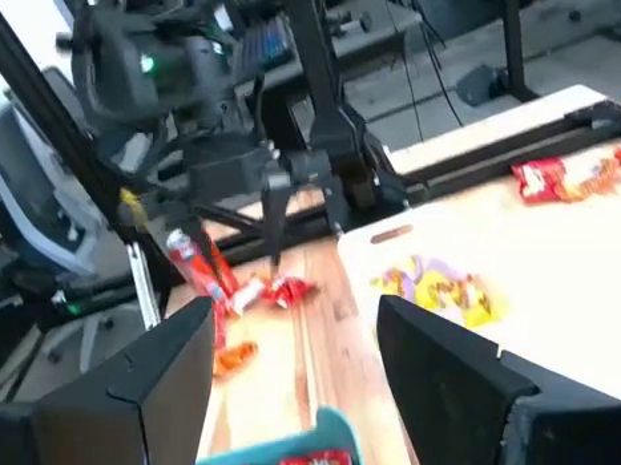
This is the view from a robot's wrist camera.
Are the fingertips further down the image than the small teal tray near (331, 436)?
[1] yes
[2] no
2
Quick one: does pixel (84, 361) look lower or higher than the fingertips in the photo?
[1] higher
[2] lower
2
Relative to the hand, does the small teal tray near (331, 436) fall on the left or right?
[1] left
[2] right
2
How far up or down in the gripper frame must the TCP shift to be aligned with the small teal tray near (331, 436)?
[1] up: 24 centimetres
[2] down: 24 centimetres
2
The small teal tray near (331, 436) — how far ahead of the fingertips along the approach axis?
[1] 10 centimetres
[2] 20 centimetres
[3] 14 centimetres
2
